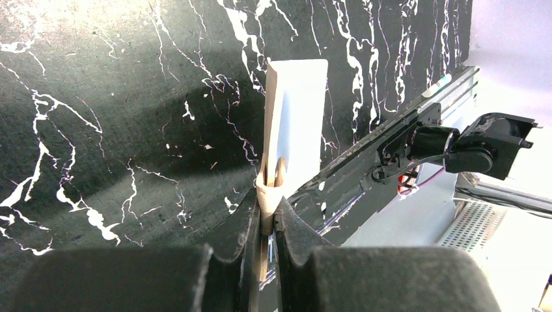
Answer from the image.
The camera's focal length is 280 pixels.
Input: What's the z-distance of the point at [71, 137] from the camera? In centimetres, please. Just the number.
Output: 17.6
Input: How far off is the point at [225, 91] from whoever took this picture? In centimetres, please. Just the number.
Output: 23.8
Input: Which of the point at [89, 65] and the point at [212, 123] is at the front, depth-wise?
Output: point at [89, 65]
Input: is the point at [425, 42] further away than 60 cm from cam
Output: no
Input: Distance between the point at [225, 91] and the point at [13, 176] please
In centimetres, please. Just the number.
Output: 15.1
